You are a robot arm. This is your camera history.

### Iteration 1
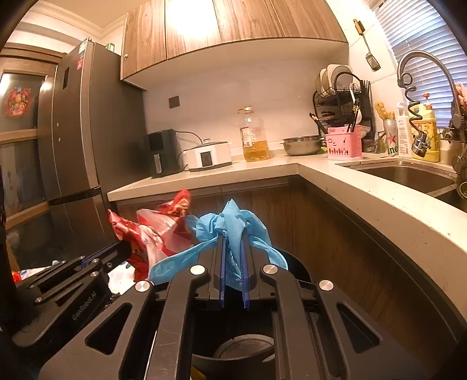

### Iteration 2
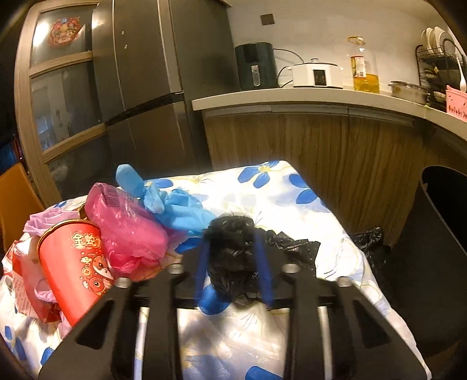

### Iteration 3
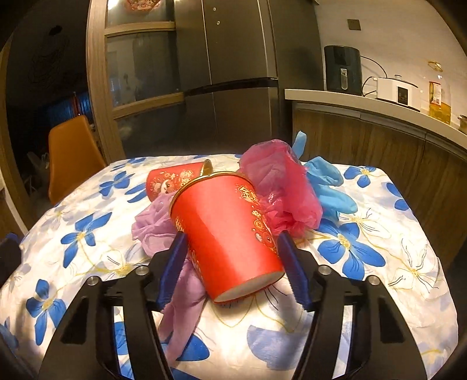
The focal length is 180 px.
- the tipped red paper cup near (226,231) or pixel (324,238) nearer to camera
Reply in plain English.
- I'd say the tipped red paper cup near (226,231).
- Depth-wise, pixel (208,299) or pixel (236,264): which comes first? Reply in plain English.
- Pixel (236,264) is closer.
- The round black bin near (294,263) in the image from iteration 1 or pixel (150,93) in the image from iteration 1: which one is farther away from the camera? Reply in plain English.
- It's pixel (150,93) in the image from iteration 1.
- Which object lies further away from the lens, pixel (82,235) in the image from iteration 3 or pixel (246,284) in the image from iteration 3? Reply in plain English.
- That's pixel (82,235) in the image from iteration 3.
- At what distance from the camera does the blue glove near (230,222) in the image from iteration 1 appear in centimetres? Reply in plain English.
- The blue glove near (230,222) in the image from iteration 1 sits about 11.8 cm away.
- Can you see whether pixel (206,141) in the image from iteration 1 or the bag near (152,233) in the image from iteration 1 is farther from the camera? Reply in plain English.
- I'd go with pixel (206,141) in the image from iteration 1.
